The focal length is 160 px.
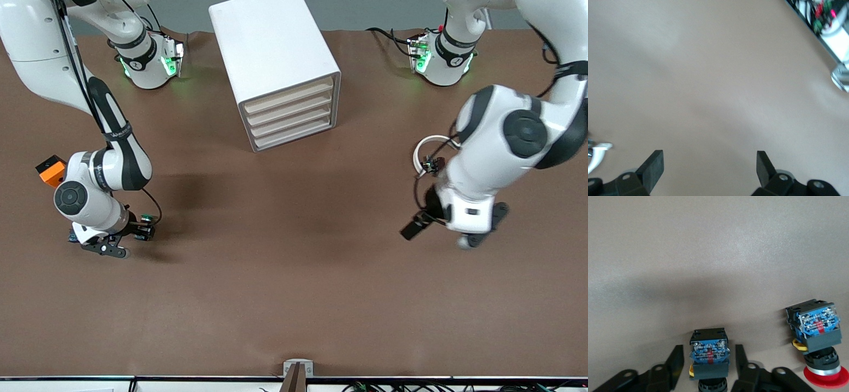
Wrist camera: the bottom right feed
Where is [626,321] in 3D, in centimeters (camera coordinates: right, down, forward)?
(-9.6, 2.8, 16.1)

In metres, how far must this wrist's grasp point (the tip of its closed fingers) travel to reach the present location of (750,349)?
0.04

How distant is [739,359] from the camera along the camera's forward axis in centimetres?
12.9

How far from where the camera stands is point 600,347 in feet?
0.54

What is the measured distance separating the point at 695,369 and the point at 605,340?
102 mm

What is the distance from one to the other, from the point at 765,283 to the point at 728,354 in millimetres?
77

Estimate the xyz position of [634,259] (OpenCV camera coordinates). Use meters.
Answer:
(-0.082, -0.034, 0.152)

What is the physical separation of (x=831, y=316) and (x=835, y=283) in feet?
0.15

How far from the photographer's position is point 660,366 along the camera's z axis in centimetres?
11.5

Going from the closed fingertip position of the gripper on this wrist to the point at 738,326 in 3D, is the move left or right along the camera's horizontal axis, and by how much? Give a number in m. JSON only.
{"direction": "right", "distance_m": 0.030}

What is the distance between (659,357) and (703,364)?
57mm

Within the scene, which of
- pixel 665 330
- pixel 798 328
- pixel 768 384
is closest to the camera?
pixel 768 384

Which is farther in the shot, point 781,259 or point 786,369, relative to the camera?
point 781,259

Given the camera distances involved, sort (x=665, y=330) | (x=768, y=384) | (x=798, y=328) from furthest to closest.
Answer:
(x=665, y=330) → (x=798, y=328) → (x=768, y=384)

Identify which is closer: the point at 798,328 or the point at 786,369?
the point at 786,369

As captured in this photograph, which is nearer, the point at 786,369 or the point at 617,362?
the point at 786,369

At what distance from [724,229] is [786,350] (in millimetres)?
142

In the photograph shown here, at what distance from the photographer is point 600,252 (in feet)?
0.49

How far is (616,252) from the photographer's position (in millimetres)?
150

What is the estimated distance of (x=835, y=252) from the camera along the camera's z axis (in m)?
0.16

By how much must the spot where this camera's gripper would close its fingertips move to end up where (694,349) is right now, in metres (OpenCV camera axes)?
(-0.011, -0.010, -0.022)

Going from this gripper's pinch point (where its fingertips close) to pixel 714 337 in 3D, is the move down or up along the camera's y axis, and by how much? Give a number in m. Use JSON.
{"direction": "up", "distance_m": 0.020}

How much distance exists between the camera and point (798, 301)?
16.3 centimetres

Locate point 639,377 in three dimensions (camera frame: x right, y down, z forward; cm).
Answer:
(-5.6, 5.8, 10.9)

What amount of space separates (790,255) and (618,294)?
0.576ft

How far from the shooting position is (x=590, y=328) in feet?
0.53

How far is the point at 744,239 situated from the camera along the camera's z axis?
0.15 meters
